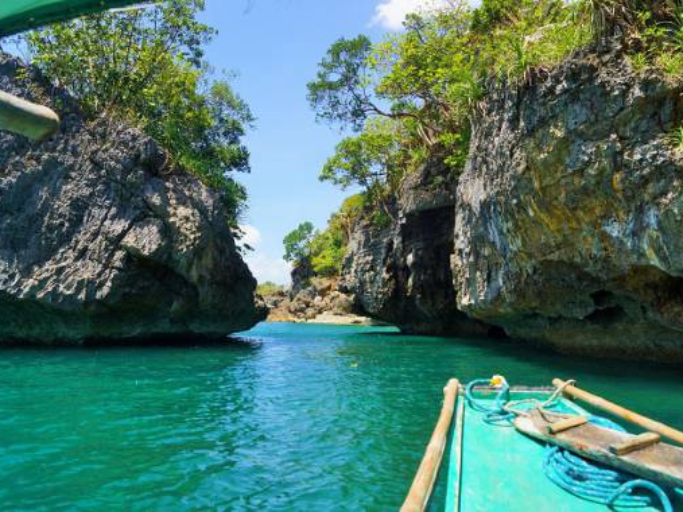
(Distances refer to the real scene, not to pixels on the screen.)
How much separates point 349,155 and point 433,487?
31369 mm

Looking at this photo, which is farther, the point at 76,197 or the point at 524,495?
the point at 76,197

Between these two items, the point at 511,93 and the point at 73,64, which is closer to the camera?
the point at 511,93

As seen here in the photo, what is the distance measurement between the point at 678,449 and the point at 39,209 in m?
23.0

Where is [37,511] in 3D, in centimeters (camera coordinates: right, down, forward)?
(-324, 272, 540)

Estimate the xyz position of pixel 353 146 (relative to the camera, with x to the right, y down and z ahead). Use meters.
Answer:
(0.78, -7.14, 33.46)

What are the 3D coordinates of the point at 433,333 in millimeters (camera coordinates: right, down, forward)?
(5883, 4988, 33218)

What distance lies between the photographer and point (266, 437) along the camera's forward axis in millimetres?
8414

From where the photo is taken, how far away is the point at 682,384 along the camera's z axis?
12.3 m

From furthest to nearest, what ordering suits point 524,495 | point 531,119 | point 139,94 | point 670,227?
point 139,94 → point 531,119 → point 670,227 → point 524,495

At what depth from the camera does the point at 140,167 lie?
22.4 m

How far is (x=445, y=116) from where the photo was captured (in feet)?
85.0

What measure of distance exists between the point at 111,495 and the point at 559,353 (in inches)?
706

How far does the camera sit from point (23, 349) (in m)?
20.6

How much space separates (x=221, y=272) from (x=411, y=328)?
14.9 m

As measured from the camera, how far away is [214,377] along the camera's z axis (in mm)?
14276

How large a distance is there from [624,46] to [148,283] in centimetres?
1885

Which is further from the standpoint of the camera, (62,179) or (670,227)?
(62,179)

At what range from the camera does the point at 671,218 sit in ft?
36.3

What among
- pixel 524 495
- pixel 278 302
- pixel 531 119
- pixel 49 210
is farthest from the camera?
pixel 278 302

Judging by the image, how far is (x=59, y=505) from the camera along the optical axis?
18.2ft

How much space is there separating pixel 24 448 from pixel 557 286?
15071mm

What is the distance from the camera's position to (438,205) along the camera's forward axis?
2773 cm
